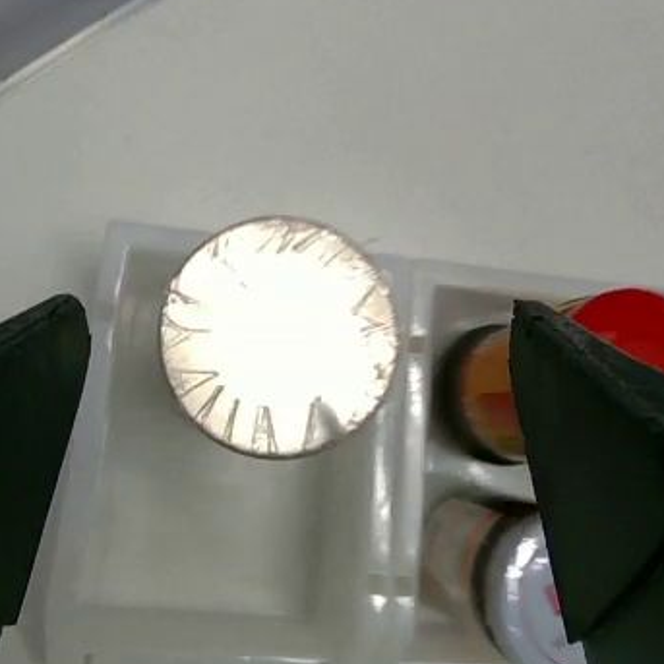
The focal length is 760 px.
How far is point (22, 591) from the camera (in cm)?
11.9
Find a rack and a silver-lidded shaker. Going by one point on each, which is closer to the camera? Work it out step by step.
Rack: at (202, 556), depth ≈ 33.1 cm
Silver-lidded shaker: at (281, 333), depth ≈ 20.5 cm
Compare the depths: 20.5 < 33.1
Answer: silver-lidded shaker
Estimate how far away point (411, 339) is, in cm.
29.2
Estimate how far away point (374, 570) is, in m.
0.278
